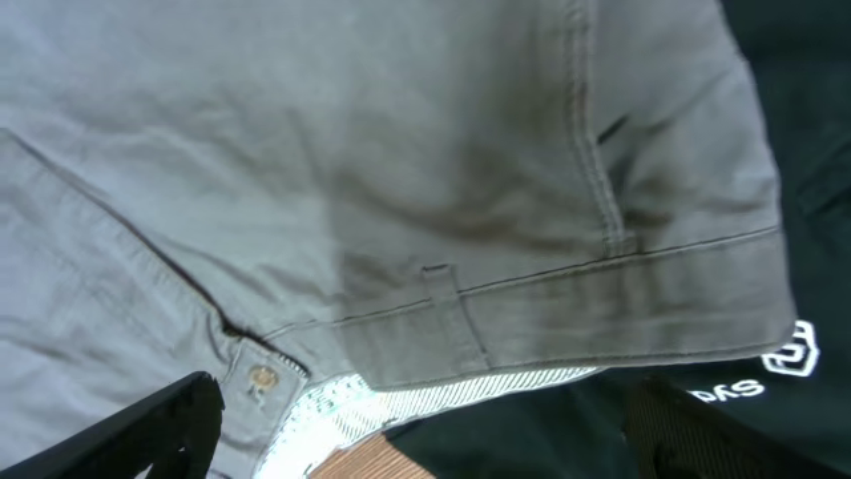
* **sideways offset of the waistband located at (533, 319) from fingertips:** right: 4.8 centimeters
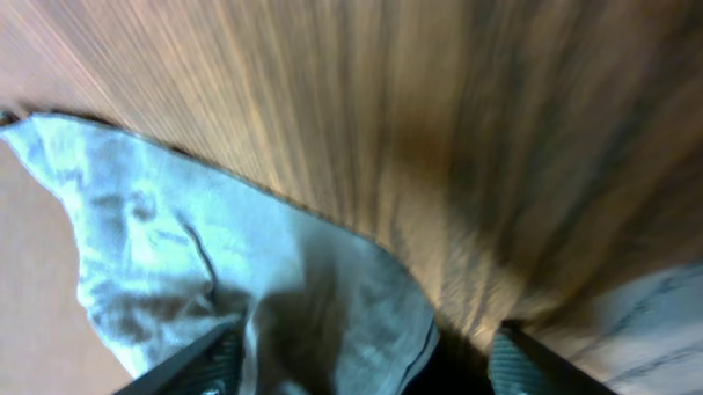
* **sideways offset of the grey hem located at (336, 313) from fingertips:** left: 0.9 centimeters
